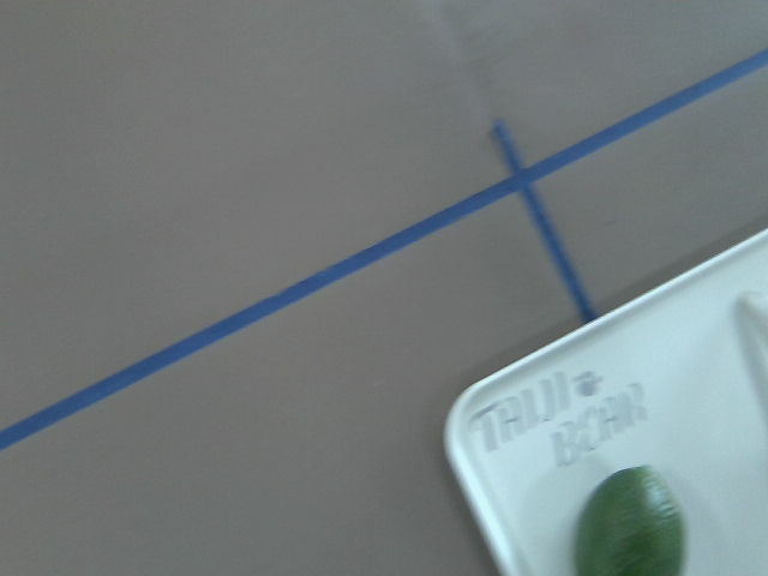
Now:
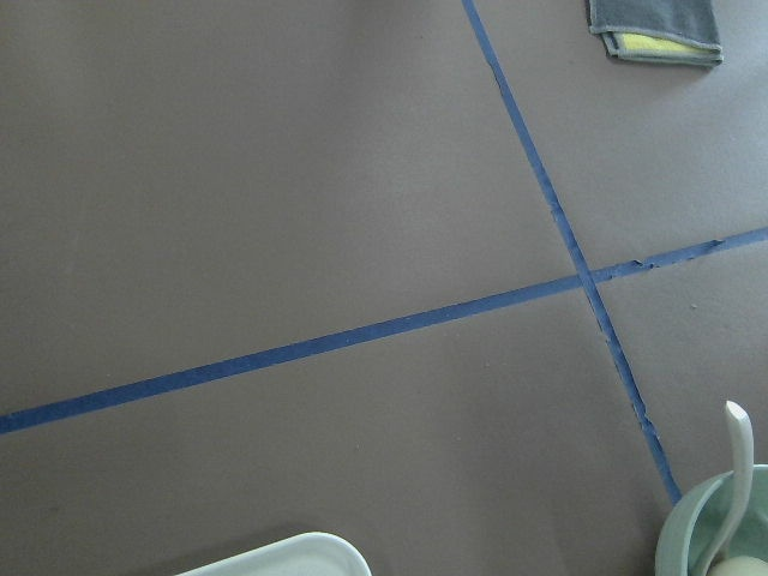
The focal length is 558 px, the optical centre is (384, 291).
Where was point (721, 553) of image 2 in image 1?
out of view
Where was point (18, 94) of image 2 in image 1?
out of view
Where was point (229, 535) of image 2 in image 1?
[676, 241]
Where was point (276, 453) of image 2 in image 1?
[692, 170]
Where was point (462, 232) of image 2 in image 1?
out of view
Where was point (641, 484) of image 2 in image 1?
out of view
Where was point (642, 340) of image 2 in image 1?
out of view
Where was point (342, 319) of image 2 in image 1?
[713, 43]
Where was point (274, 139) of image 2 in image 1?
out of view
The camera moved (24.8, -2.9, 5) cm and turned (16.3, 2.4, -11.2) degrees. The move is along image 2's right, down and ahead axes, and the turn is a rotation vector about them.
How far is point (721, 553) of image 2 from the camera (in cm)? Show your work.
Same point in image 1: out of view, so can't triangulate
Depth ≈ 34.5 cm
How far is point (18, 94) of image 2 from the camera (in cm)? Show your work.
Same point in image 1: out of view, so can't triangulate
Depth ≈ 35.6 cm
